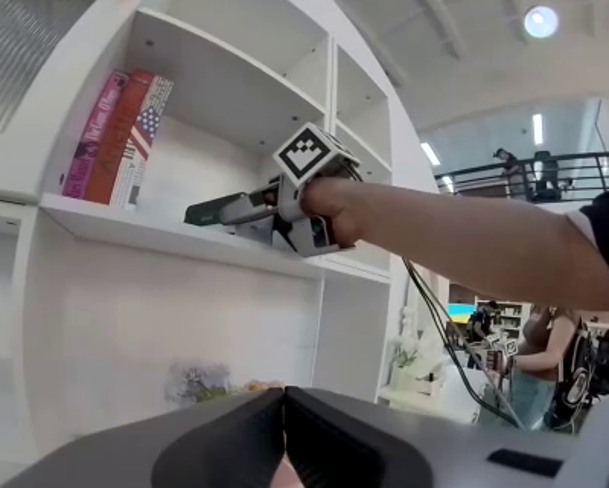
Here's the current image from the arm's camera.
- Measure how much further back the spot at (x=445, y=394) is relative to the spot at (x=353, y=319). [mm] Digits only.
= 312
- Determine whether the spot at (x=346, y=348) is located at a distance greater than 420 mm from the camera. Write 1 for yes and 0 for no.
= 1
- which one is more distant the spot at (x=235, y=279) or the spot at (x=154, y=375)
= spot at (x=235, y=279)
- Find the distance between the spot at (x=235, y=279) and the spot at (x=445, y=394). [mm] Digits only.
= 1231
